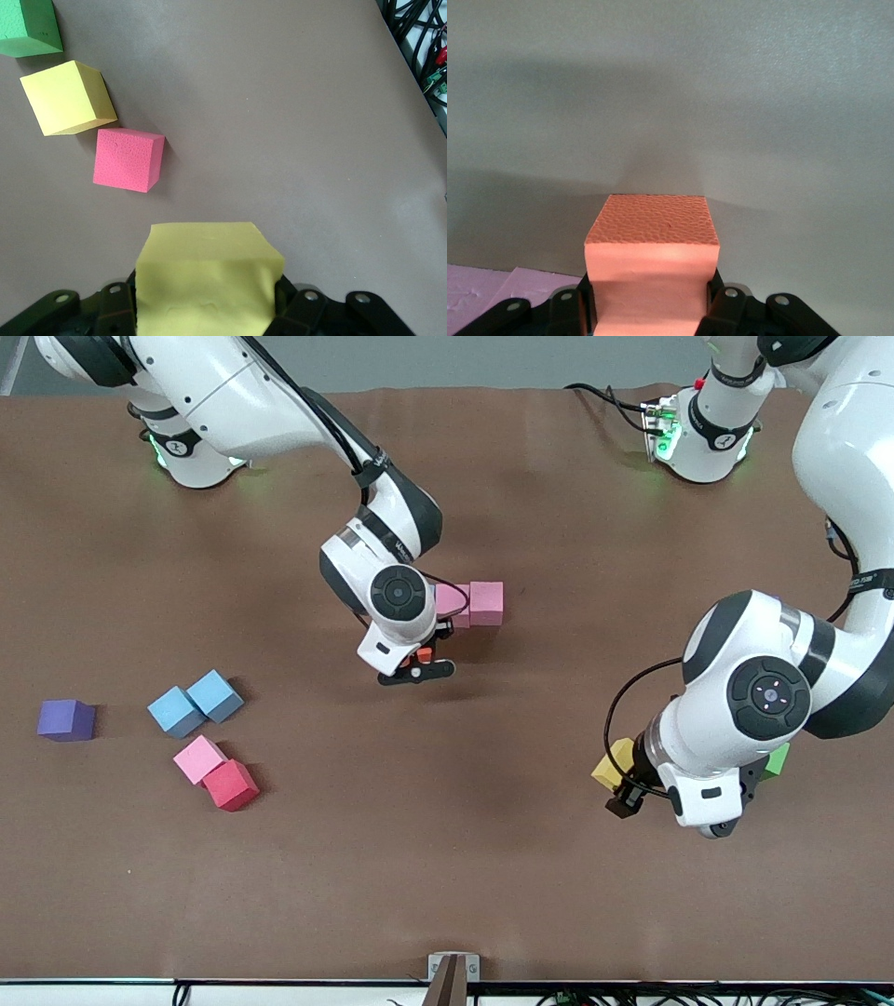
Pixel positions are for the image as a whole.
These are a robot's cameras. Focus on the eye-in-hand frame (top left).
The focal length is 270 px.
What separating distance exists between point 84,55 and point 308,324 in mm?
364

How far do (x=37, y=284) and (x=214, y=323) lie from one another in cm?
38.7

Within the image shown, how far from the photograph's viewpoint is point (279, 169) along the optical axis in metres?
0.362

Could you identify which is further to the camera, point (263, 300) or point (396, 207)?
point (396, 207)

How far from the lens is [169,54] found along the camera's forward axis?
1.080 feet

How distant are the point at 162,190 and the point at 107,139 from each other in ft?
0.341

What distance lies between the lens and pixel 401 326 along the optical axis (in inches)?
3.55

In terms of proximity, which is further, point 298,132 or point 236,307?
point 298,132

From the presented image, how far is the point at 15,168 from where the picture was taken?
350 millimetres

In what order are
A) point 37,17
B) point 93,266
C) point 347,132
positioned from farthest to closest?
point 93,266, point 347,132, point 37,17

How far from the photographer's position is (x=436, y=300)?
1.341 ft

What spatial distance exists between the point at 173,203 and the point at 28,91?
20.4 cm

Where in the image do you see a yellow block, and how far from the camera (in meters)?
(207, 279), 0.113 meters

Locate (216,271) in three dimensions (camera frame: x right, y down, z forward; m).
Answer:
(-0.004, 0.042, 0.113)

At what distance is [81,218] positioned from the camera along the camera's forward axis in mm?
366

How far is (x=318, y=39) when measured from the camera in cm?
33.2

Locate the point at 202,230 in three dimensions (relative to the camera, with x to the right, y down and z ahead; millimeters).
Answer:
(-12, 32, 146)

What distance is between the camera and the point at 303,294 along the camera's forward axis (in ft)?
0.355
